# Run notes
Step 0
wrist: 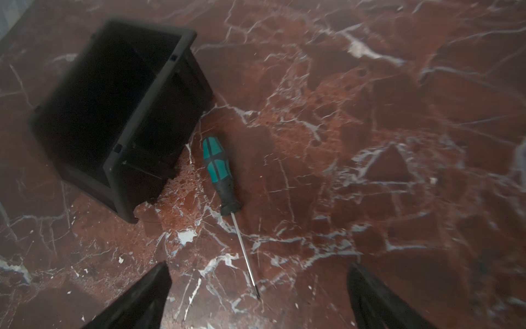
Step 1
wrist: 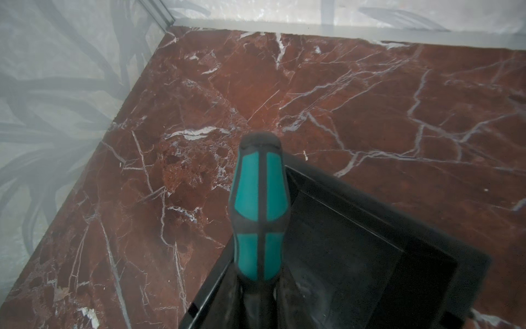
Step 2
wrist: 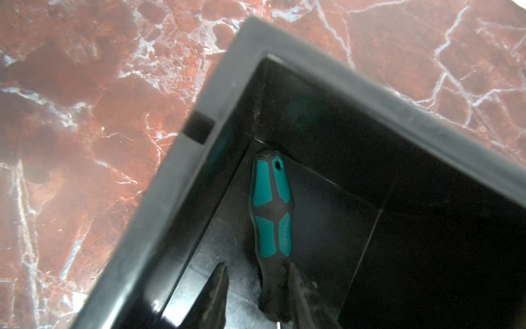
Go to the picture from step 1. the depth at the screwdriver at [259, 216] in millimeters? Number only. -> 68
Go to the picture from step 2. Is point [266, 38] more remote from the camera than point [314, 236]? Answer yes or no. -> No
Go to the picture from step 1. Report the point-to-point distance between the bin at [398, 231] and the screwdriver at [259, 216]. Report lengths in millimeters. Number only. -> 87
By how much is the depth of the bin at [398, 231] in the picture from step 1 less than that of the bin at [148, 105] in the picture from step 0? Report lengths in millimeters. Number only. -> 56
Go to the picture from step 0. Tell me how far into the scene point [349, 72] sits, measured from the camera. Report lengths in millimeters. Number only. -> 225
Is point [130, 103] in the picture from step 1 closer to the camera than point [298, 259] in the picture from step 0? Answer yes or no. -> No
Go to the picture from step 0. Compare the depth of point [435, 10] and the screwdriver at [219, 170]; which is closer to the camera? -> screwdriver at [219, 170]
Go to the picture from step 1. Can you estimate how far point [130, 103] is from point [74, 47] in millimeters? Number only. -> 136
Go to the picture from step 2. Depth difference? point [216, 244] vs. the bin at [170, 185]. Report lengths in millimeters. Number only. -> 70
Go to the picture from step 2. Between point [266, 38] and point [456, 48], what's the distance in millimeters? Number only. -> 186
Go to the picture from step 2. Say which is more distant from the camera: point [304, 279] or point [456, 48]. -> point [456, 48]
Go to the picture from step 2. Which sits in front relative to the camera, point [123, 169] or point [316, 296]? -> point [316, 296]
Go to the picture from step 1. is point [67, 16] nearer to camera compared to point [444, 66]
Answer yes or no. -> No
